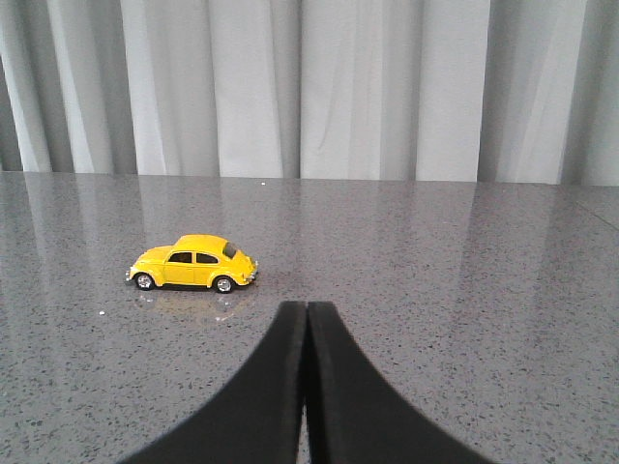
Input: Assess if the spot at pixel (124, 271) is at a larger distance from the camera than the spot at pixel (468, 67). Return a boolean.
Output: false
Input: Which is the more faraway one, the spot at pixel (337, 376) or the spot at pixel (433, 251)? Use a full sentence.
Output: Comparing the spot at pixel (433, 251) and the spot at pixel (337, 376), the more distant object is the spot at pixel (433, 251).
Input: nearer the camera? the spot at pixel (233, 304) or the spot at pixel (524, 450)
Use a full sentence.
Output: Comparing how far the spot at pixel (233, 304) and the spot at pixel (524, 450) are from the camera, the nearer is the spot at pixel (524, 450).
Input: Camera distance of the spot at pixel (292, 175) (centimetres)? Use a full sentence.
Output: The z-distance from the camera to the spot at pixel (292, 175) is 77.3 centimeters.
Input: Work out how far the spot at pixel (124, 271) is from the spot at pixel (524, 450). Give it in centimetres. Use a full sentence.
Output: The vector from the spot at pixel (124, 271) to the spot at pixel (524, 450) has a length of 35.2 centimeters.
